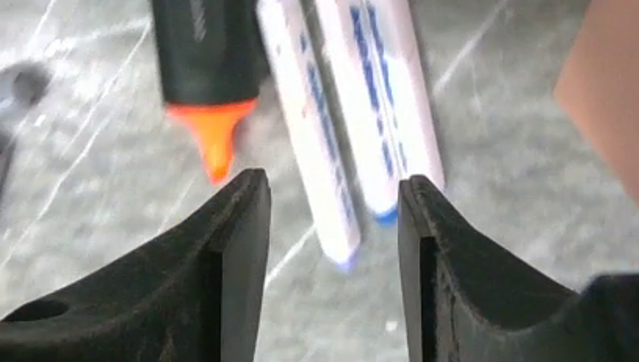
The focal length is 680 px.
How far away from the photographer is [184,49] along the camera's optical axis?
0.182 meters

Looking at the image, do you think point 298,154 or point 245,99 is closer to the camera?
point 245,99

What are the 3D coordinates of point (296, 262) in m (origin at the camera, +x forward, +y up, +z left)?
(0.238, -0.027, 0.007)

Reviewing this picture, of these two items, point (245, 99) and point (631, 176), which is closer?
point (631, 176)

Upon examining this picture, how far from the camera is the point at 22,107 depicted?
20.0 cm

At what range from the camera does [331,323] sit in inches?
9.93

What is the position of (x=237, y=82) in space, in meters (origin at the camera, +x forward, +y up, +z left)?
(0.187, 0.027, 0.023)

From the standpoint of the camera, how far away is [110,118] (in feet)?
0.684

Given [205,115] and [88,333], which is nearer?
[88,333]

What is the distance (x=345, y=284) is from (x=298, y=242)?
0.080ft

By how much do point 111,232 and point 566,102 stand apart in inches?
5.93

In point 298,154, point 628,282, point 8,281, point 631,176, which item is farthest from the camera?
point 8,281

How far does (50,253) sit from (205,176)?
0.060 meters

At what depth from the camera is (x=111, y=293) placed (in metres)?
0.090

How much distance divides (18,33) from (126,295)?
0.442ft

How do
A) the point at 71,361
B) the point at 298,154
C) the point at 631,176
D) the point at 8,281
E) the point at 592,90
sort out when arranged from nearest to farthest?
the point at 71,361 → the point at 631,176 → the point at 592,90 → the point at 298,154 → the point at 8,281

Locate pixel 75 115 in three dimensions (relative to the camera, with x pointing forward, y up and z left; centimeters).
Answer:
(20.8, 2.0, 7.3)

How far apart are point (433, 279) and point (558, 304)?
23mm

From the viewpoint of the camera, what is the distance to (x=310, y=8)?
19.3 centimetres

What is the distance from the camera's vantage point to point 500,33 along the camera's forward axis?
19.7 cm

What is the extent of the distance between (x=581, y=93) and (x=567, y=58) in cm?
1.6

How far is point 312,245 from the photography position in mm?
235

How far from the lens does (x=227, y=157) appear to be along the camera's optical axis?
0.670 feet
